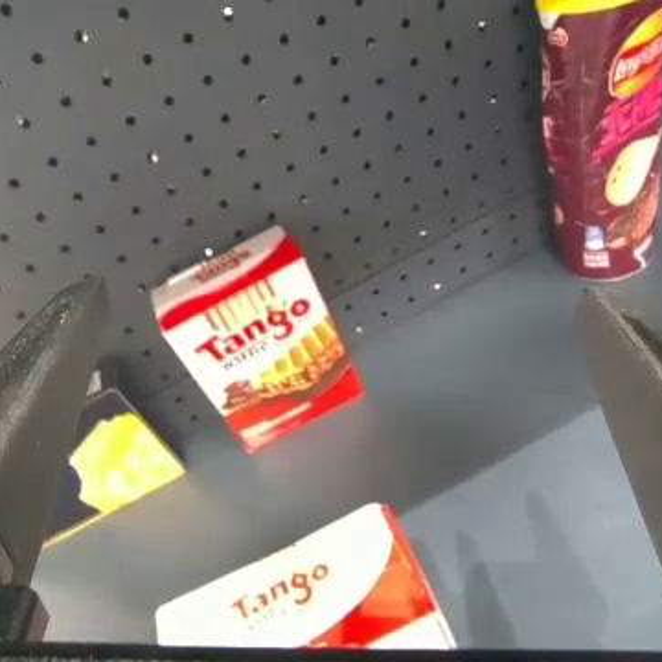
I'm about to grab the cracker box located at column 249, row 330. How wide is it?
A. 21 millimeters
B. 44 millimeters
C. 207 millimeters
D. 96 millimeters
D
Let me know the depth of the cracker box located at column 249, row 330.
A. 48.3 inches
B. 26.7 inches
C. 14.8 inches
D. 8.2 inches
C
